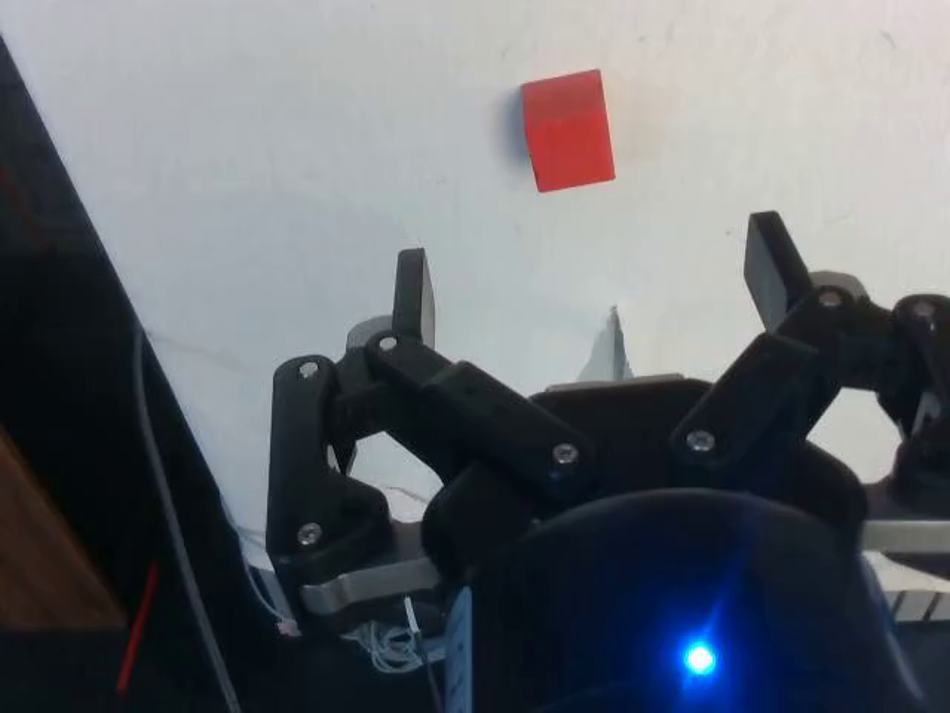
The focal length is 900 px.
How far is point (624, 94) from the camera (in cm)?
57.1
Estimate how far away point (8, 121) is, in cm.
152.8
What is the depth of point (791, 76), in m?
0.56
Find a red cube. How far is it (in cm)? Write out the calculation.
Location: (566, 110)
Endpoints: (558, 77), (576, 184)
Apparent size = √((576 - 558)² + (184 - 77)²) = 109 px
Physical size ≈ 6.5 cm
Depth = focal length · physical size / apparent size = 900 · 6.5 / 109 = 53.7 cm
